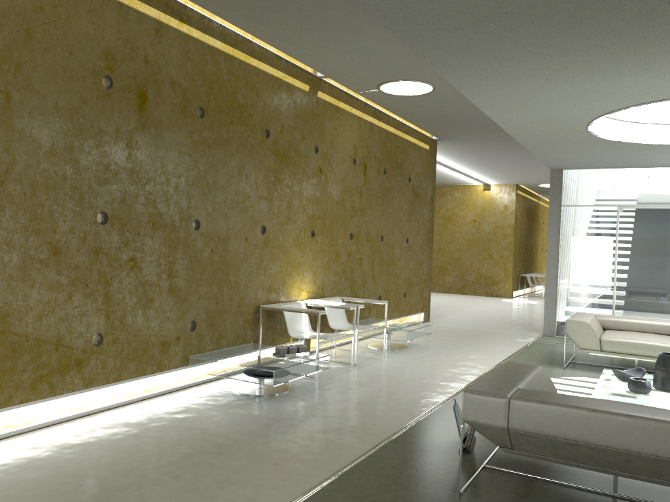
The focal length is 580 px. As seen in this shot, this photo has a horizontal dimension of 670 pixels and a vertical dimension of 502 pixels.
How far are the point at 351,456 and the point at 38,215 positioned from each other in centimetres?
257

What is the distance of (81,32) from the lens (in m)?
4.05

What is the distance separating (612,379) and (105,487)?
438 cm

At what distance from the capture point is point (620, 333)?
6836 mm

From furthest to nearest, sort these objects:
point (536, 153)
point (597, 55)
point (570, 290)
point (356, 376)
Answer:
point (570, 290) > point (536, 153) > point (356, 376) > point (597, 55)

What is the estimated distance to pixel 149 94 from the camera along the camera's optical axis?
15.1 ft

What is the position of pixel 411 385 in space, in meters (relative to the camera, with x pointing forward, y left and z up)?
(5.57, -0.74, -1.30)

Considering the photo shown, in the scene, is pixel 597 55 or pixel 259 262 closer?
pixel 597 55

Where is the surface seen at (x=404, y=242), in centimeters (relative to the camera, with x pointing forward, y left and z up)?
(943, -113, 13)

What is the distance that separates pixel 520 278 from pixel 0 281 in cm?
1612

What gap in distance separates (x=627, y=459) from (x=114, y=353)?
3.50 metres

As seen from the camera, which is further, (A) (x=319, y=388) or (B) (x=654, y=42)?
(A) (x=319, y=388)

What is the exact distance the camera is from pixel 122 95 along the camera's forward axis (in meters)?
4.38

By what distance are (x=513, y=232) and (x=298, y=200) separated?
11.5 metres

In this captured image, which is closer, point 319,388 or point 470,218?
point 319,388

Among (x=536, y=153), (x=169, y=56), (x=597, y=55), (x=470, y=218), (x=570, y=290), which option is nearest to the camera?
(x=597, y=55)

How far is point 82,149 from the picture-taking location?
4.10 m

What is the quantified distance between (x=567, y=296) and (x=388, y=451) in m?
6.51

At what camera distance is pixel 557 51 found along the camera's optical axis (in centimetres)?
395

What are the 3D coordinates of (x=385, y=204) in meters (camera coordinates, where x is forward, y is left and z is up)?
(8.69, -0.75, 0.70)

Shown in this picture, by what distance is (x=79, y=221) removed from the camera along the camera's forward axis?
4103 mm

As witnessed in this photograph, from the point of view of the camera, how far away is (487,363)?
6.83m

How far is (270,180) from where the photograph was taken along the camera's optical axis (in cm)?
610
